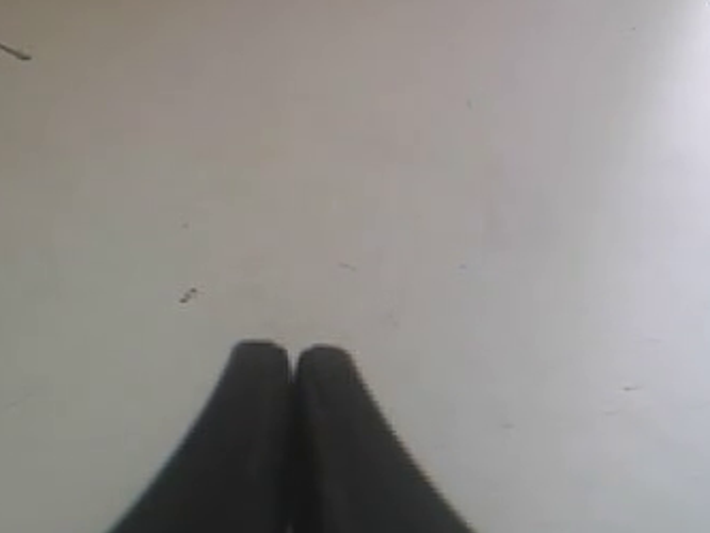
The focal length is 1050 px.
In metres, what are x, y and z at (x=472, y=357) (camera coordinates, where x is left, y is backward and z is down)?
(-0.034, -0.316, 0.026)

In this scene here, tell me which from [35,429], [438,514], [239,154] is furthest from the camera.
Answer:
[239,154]

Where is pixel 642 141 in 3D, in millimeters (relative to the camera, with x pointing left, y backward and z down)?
(-107, -396, -47)

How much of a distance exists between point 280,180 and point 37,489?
0.141 m

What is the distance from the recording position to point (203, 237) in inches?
13.69

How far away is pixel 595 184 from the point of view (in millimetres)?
378

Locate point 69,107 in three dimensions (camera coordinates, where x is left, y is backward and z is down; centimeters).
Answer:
(11.0, -39.7, -6.1)

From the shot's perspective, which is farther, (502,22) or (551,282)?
(502,22)

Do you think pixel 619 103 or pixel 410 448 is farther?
pixel 619 103

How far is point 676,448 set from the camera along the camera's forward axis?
297 mm

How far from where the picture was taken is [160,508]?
0.083 m

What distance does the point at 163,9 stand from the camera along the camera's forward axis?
456mm

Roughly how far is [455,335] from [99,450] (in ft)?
0.357

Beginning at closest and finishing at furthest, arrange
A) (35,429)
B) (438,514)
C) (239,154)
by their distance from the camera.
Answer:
(438,514) → (35,429) → (239,154)

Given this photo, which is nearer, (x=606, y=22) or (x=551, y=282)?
(x=551, y=282)

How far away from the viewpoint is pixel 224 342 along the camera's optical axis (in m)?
0.314

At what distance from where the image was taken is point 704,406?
0.308 m

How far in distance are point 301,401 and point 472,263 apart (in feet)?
0.809

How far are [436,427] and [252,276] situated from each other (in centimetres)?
7.8

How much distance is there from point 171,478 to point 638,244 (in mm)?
290

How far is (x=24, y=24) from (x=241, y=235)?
0.552 feet

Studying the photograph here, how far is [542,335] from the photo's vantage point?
1.063ft

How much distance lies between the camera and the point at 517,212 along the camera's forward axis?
1.196 ft
